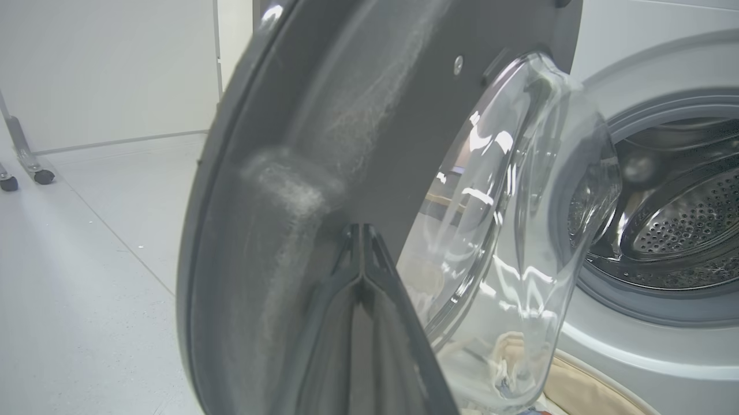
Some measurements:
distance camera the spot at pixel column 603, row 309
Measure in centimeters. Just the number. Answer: 44.3
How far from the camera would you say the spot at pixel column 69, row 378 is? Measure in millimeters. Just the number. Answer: 496
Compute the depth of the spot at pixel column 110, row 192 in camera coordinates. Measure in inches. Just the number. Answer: 40.5
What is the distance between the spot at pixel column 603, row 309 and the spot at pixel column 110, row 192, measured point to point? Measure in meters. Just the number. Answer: 1.454
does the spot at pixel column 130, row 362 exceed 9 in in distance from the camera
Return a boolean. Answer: True
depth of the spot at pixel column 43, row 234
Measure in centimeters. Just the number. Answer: 79.2
